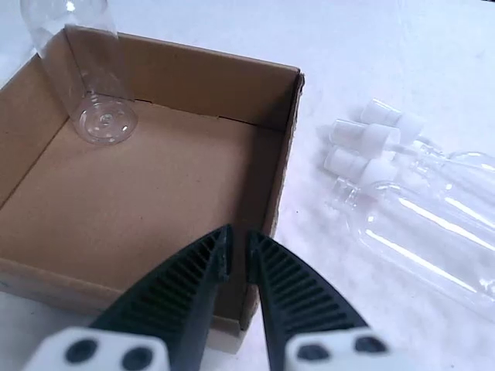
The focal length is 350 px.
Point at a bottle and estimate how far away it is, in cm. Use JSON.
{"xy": [73, 32], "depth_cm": 16.9}
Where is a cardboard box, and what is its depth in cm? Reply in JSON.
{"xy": [93, 216], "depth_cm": 20.3}
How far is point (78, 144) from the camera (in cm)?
22.9
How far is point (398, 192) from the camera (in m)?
0.22
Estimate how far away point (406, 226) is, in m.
0.21
